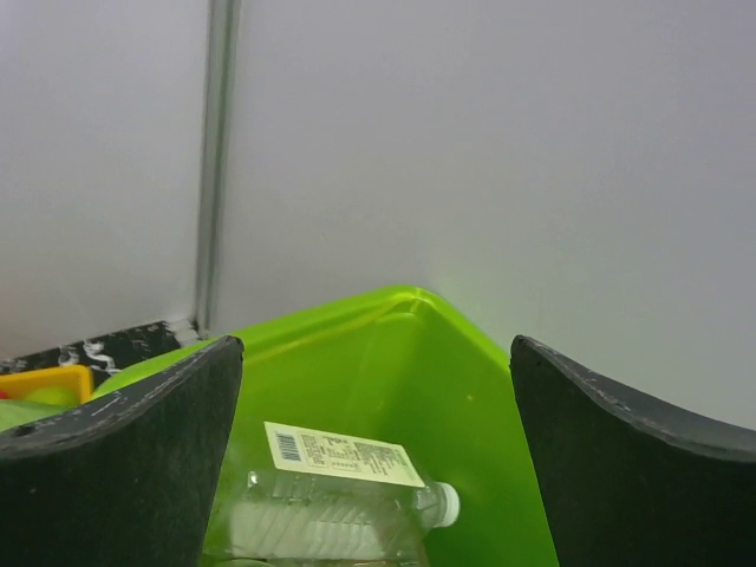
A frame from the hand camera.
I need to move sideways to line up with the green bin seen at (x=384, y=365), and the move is 0.4cm right.
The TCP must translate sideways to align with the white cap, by 7.0cm right.
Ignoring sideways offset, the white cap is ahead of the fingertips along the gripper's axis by 5.0cm.
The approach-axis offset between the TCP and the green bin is 15.8cm.
